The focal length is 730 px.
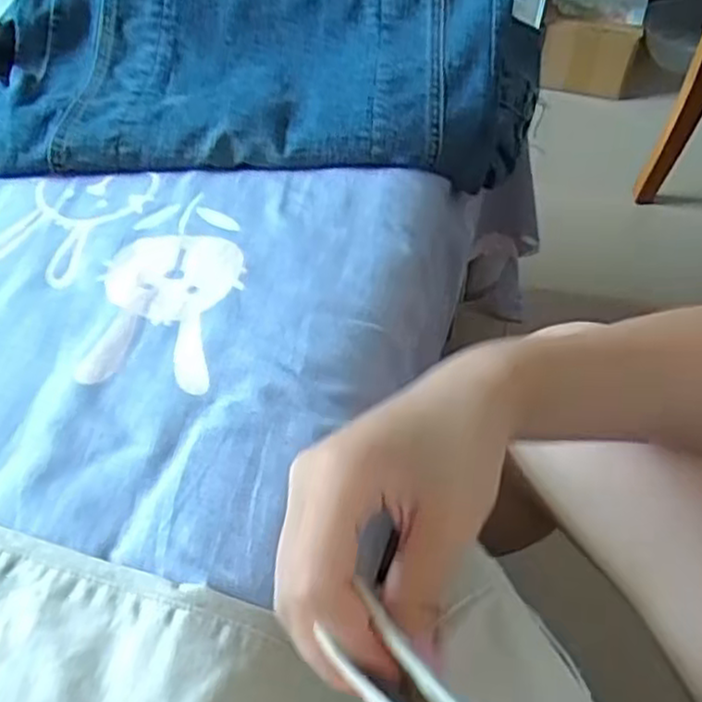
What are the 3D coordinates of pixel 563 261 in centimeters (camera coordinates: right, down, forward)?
(31.9, -13.5, 112.0)

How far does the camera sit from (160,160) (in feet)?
1.65

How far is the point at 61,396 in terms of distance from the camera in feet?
1.24

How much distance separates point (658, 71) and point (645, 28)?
93mm

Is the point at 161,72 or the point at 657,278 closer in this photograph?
the point at 161,72

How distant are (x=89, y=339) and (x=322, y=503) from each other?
0.23 meters

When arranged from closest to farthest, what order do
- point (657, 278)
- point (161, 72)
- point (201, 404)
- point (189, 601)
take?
point (189, 601) < point (201, 404) < point (161, 72) < point (657, 278)

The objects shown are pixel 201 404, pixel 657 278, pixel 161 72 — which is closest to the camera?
pixel 201 404

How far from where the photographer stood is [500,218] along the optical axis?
0.85 metres

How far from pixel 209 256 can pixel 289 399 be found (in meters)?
0.12

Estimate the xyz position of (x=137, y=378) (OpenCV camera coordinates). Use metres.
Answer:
(-0.114, 0.015, 0.388)

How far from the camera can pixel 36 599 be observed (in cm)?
30.5

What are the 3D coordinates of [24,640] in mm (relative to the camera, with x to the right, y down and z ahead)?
(-134, 118, 294)

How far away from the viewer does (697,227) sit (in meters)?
1.16

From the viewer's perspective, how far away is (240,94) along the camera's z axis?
0.52 meters

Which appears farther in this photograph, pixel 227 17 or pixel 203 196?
pixel 227 17

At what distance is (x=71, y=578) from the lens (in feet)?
1.01

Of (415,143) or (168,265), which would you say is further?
(415,143)

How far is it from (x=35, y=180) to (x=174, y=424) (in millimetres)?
238

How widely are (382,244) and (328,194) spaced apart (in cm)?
5.6

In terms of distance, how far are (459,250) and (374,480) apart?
0.34 metres

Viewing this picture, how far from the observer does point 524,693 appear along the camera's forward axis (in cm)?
25.1

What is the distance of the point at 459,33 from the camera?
20.51 inches
